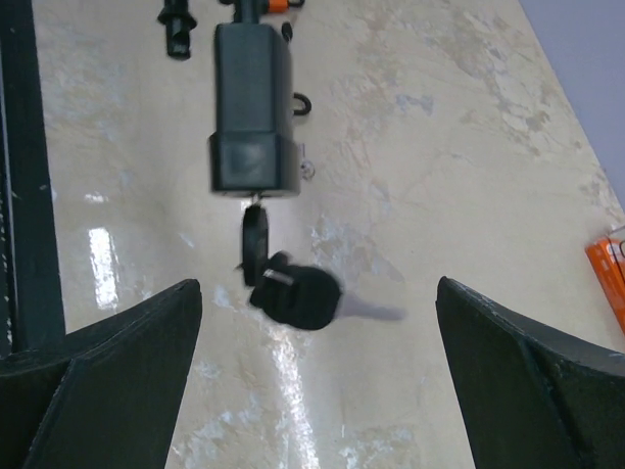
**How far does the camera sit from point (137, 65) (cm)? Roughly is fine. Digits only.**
47

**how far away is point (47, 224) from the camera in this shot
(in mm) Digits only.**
395

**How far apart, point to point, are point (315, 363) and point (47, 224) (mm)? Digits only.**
296

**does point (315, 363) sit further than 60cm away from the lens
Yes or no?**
no

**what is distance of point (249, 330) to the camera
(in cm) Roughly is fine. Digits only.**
40

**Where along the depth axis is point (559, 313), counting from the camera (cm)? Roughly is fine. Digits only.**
48

